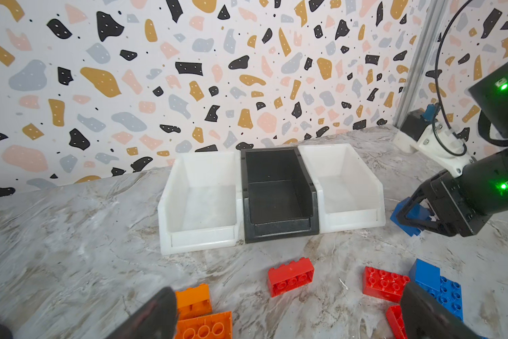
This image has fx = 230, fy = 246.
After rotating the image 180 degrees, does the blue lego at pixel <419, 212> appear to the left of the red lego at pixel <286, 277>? Yes
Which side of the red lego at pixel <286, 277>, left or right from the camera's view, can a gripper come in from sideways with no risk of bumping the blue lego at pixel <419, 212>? Left
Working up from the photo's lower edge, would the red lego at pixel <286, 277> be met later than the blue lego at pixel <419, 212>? No
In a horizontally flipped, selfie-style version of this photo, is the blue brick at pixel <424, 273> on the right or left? Left
